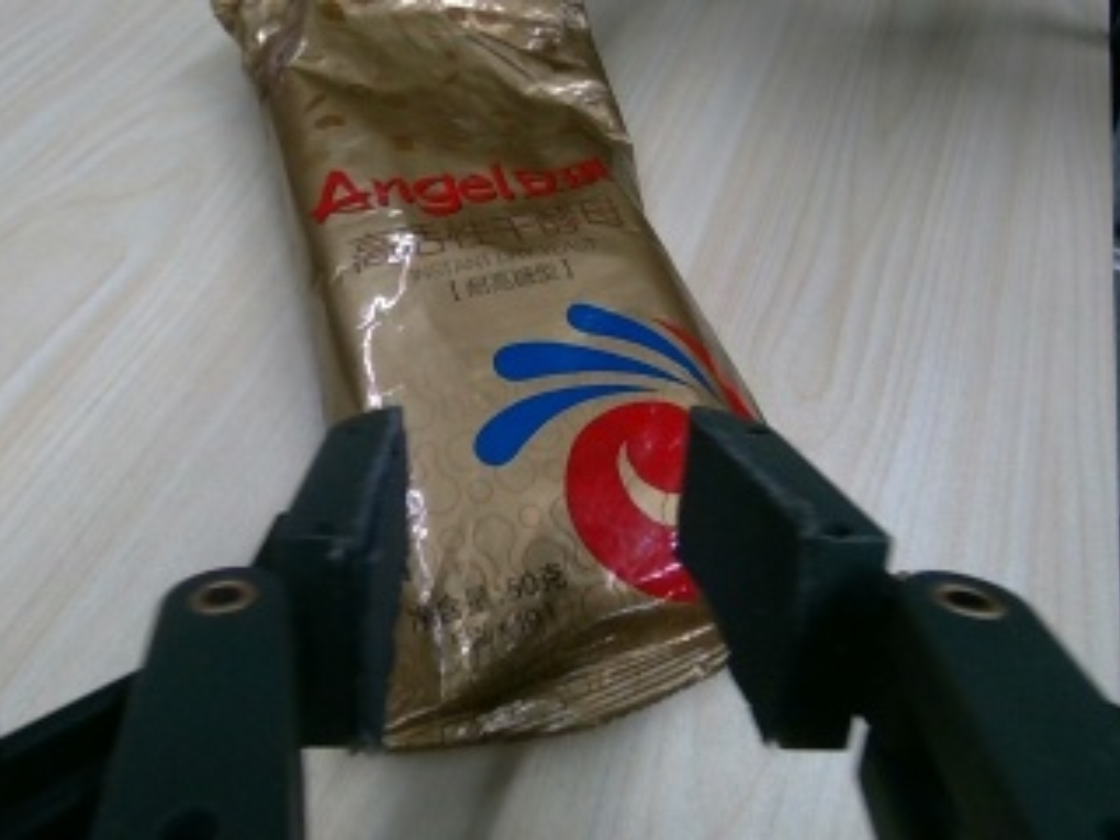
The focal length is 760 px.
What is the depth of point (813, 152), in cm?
21.8
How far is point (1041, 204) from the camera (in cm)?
21.5
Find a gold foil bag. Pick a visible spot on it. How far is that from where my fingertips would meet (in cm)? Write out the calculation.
Where the fingertips would meet: at (544, 470), depth ≈ 11.4 cm
Gold foil bag: at (512, 323), depth ≈ 14.6 cm
Ahead = object depth - fingertip depth = 14.6 - 11.4 = 3.2 cm
Right of the fingertips ≈ -0.3 cm
Down from the fingertips ≈ -2.6 cm
Total distance = √(ahead² + right² + down²) = √(3.2² + (-0.3)² + (-2.6)²) = 4.1 cm
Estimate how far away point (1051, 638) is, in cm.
6.2
